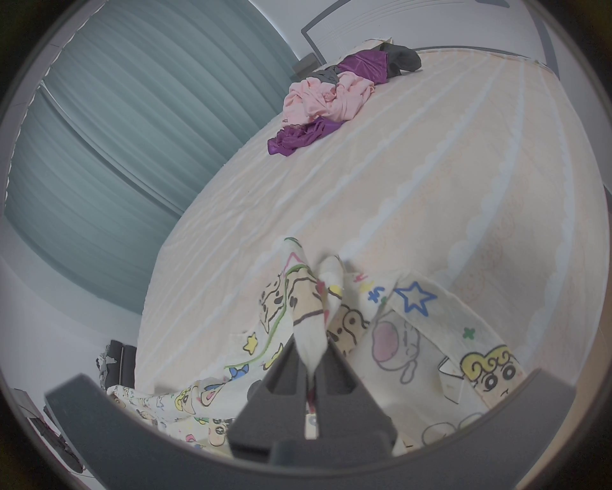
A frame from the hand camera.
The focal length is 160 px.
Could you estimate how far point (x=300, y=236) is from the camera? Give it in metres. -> About 0.197 metres from the camera.
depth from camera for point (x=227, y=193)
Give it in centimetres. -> Looks like 49.2 centimetres.
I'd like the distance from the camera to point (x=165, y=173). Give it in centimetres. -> About 104.4 centimetres.
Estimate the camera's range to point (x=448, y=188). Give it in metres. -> Somewhere near 0.119 metres.
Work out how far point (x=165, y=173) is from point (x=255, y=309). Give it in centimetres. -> ~157.1 centimetres
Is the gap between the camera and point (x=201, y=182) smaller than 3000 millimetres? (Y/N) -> Y
